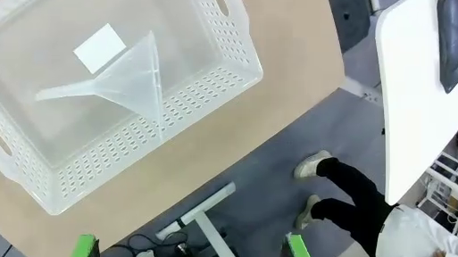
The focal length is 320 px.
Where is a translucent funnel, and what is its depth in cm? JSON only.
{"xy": [129, 82], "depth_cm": 36.4}
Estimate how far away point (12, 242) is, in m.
0.408
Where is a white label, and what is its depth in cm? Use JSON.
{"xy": [104, 45], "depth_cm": 34.9}
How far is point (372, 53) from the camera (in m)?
1.687
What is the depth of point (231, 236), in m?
1.870
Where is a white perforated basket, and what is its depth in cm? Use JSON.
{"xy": [58, 178], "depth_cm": 37.6}
